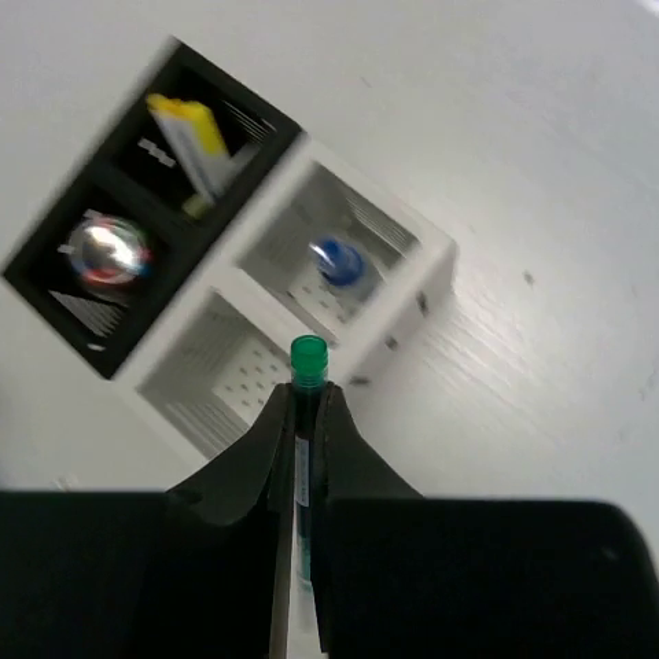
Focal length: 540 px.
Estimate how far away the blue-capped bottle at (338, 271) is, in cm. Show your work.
Physical size: about 2.6 cm
Edges: (324, 281), (364, 254)
Size in the image = sqrt((364 - 324)^2 + (281 - 254)^2) = 48 px
Depth = focal length * physical size / size in the image = 540 * 2.6 / 48 = 29.2 cm
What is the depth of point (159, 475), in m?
0.442
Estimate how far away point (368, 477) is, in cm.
8.4
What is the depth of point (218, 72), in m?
0.325
